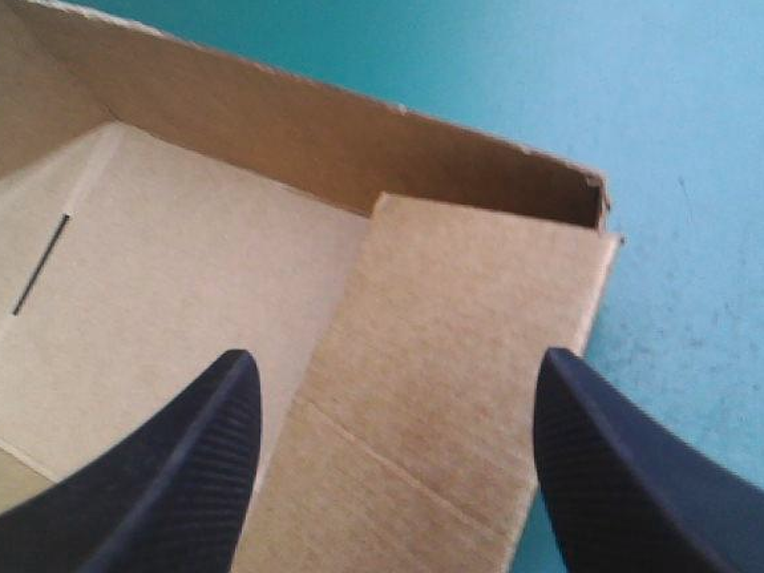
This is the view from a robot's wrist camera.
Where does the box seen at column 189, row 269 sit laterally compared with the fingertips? left by 10.4 centimeters
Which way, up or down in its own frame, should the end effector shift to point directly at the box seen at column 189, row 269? down
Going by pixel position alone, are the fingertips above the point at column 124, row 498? yes
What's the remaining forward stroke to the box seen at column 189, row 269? 20.7 centimeters
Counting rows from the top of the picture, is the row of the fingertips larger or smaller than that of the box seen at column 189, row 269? larger
